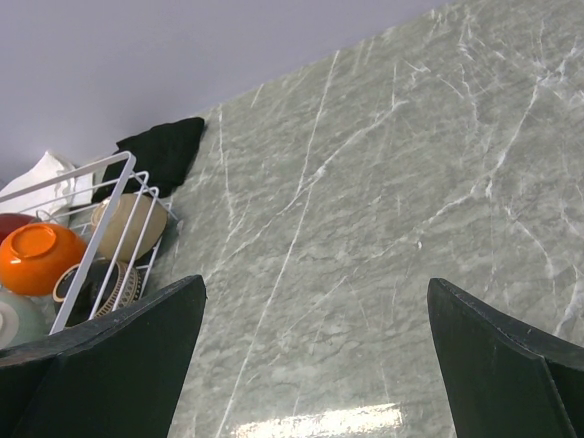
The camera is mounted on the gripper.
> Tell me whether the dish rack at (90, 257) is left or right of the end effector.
left
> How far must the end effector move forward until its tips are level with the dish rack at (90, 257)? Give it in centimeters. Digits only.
18.2
